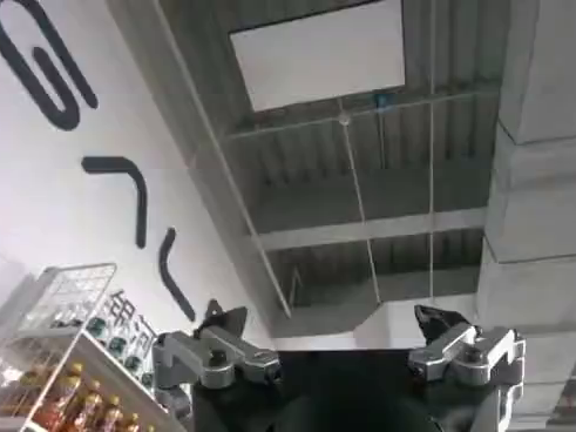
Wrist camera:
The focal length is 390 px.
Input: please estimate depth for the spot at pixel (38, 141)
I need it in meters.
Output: 0.910 meters from the camera.
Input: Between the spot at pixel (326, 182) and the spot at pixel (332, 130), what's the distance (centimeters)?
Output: Around 34.5 centimeters.
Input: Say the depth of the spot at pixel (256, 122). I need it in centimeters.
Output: The spot at pixel (256, 122) sits about 199.9 centimeters away.
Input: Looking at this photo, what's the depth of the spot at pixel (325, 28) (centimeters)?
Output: 143.8 centimeters or so.
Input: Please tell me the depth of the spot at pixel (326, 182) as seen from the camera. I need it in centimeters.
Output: Approximately 224.4 centimeters.
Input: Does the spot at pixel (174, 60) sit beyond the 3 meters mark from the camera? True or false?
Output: false
